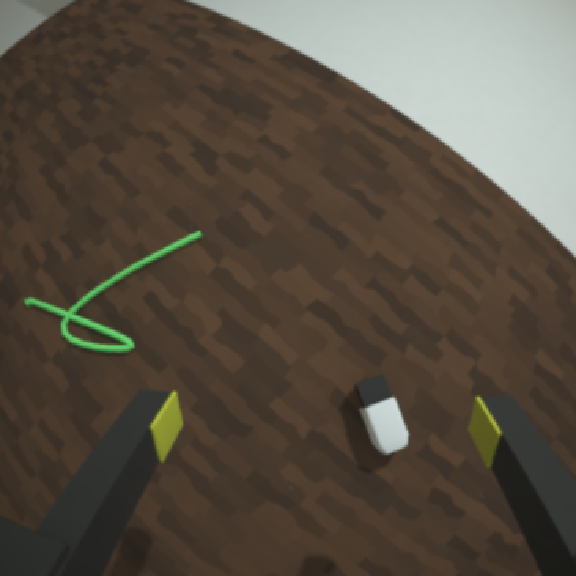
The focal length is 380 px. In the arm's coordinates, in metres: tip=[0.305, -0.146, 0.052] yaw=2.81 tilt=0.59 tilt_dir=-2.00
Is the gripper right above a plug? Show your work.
Plug: at (381, 414)
Where the gripper would land: (314, 409)
Error right in the picture ≈ 0.036 m
Error up in the picture ≈ -0.002 m
Picture right, in the arm's axes = (cos(yaw), sin(yaw)) = (cos(2.81), sin(2.81)) = (-0.946, 0.326)
Picture up, in the arm's axes = (-sin(yaw), cos(yaw)) = (-0.326, -0.946)
Move = error right × picture right + error up × picture up = 0.036 × (-0.946, 0.326) + (-0.002) × (-0.326, -0.946) = (-0.033, 0.014) m
Target = tip + move = (0.305, -0.146) + (-0.033, 0.014) = (0.272, -0.132) m
Length of the move = √((-0.033)² + 0.014²) = 0.036 m
Lined up (within 0.02 m)? 0.036 ≥ 0.02, so no
